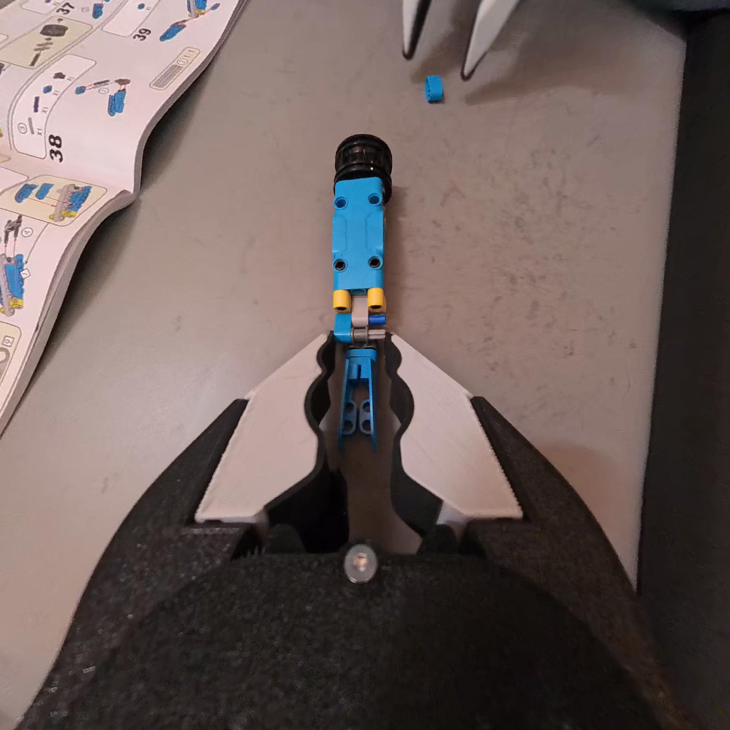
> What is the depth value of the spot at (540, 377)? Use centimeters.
15.6 centimeters
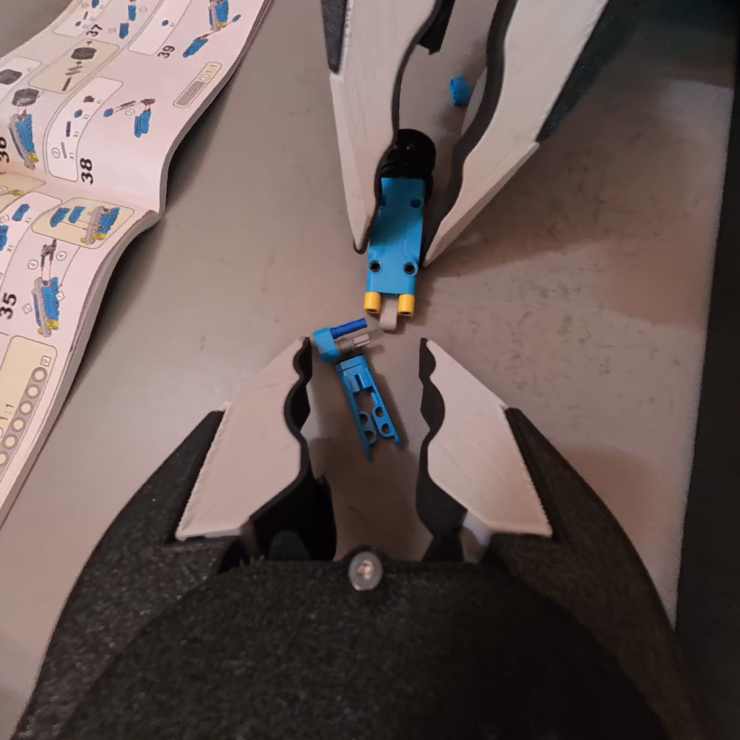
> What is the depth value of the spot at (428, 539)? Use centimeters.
13.7 centimeters
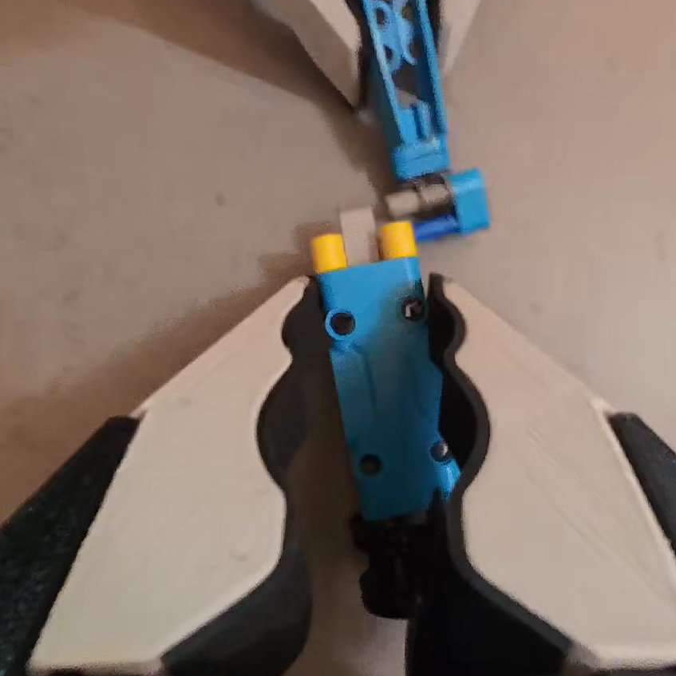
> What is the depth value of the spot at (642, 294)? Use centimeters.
17.0 centimeters
